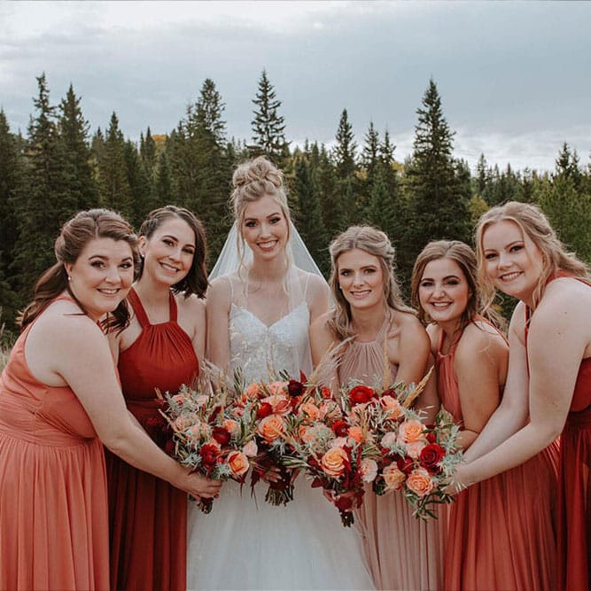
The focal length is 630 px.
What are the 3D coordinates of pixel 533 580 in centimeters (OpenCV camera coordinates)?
(155, 185, 407)

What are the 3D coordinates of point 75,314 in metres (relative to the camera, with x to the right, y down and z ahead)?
(-1.27, 0.11, 3.62)

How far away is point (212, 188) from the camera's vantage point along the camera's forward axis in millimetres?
61906

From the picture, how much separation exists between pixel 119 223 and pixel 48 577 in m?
2.10

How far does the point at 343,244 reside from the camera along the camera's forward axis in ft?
16.2

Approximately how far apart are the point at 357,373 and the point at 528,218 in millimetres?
1740

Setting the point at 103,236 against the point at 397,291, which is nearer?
the point at 103,236

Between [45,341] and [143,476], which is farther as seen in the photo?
[143,476]

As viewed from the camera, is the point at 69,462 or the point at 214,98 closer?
the point at 69,462

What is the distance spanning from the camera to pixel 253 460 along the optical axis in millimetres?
4031

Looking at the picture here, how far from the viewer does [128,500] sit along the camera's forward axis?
14.9 feet

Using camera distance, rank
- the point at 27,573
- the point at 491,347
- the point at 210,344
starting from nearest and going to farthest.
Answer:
the point at 27,573 → the point at 491,347 → the point at 210,344

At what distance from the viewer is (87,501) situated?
376cm

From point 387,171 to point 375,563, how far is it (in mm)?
72658

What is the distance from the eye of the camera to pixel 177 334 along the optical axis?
16.0 feet

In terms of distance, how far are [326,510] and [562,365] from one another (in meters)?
2.07

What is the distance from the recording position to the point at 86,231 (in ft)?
12.6

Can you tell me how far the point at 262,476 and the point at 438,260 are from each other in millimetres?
1986

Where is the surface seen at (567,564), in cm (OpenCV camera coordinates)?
(169, 167, 389)

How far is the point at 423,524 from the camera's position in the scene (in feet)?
15.0

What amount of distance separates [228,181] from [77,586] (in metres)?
57.6

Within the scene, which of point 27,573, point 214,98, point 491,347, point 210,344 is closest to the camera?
point 27,573

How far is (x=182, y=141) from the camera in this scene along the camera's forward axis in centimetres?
6869
